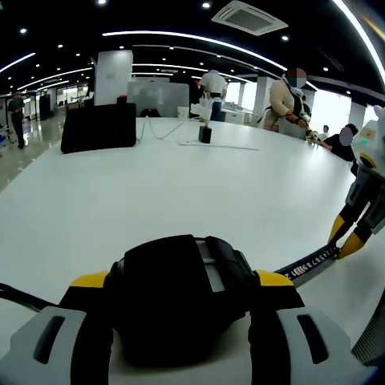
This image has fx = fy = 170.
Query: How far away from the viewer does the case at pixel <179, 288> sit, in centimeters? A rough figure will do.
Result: 6
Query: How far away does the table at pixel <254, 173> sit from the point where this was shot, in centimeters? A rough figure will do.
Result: 40
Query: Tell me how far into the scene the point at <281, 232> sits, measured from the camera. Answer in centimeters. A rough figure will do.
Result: 22
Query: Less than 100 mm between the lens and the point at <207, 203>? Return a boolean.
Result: False
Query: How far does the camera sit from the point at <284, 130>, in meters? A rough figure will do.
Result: 1.39
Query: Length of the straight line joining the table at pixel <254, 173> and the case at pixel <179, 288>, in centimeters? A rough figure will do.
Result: 38
